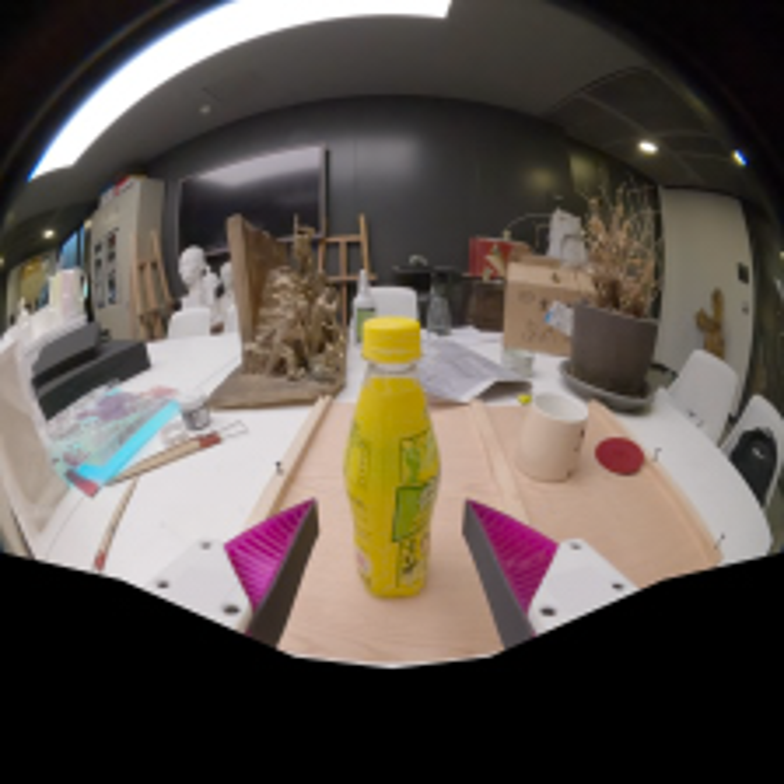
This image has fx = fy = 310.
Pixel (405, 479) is 14.6 cm above the table.
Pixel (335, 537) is 0.0 cm above the table.
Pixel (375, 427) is 17.5 cm above the table.
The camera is 26.0 cm above the table.
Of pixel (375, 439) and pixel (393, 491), pixel (375, 439) is higher.
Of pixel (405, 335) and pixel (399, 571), pixel (405, 335) is higher.
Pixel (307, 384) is 3.5 cm above the table.
